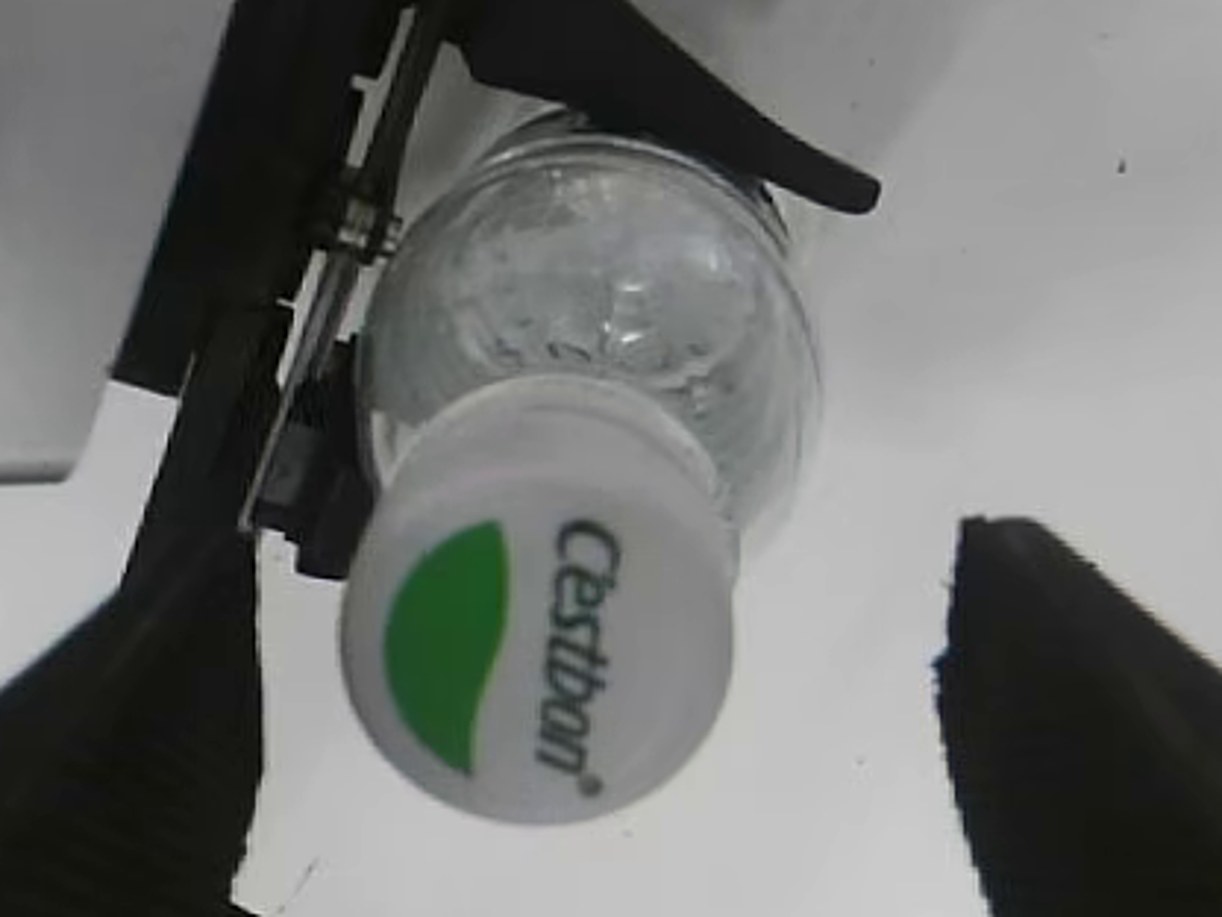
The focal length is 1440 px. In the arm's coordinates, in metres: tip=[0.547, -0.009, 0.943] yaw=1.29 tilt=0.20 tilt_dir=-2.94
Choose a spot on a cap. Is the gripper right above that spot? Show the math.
Cap: pixel (533, 630)
Going straight down, the gripper lands at: (607, 633)
Offset right in the picture ≈ -0.005 m
Offset up in the picture ≈ 0.005 m
Picture right, in the arm's axes = (cos(yaw), sin(yaw)) = (cos(1.29), sin(1.29)) = (0.277, 0.961)
Picture up, in the arm's axes = (-sin(yaw), cos(yaw)) = (-0.961, 0.277)
Move = offset right × picture right + offset up × picture up = -0.005 × (0.277, 0.961) + 0.005 × (-0.961, 0.277) = (-0.006, -0.003) m
Target = tip + move = (0.547, -0.009) + (-0.006, -0.003) = (0.541, -0.012) m
Distance to move = √((-0.006)² + (-0.003)²) = 0.007 m
Lined up (within 0.02 m)? 0.007 < 0.02, so yes
